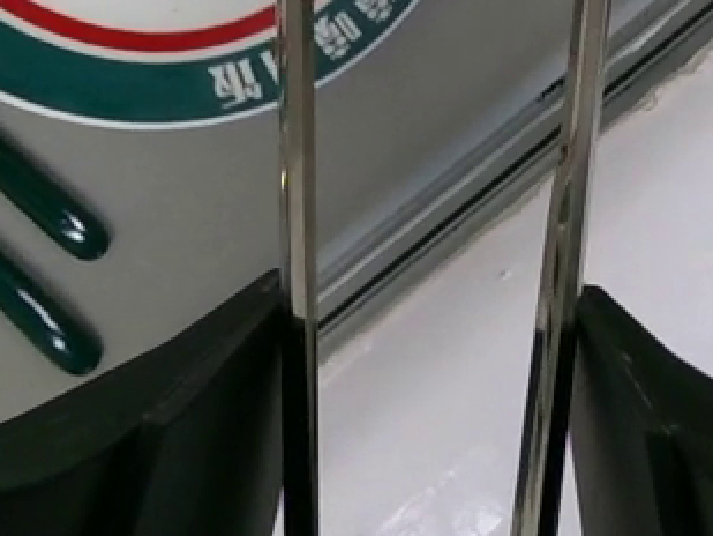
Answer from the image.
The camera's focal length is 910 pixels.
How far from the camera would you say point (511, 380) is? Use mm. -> around 410 millimeters
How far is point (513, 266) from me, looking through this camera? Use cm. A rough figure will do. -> around 38 centimeters
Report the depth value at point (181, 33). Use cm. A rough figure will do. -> around 29 centimeters
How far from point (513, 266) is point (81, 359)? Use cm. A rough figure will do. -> around 17 centimeters
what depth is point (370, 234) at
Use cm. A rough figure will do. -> around 35 centimeters
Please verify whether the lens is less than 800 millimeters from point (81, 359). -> yep
